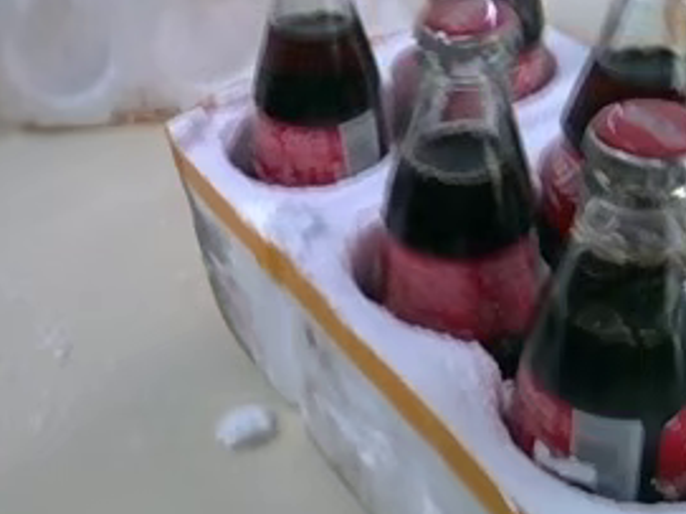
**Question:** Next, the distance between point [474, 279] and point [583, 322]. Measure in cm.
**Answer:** 6.2

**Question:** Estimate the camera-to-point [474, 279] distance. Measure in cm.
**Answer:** 30.9

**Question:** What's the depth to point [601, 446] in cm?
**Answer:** 25.7

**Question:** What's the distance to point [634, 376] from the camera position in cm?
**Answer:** 24.8

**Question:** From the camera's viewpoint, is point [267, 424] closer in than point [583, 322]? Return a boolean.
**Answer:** False

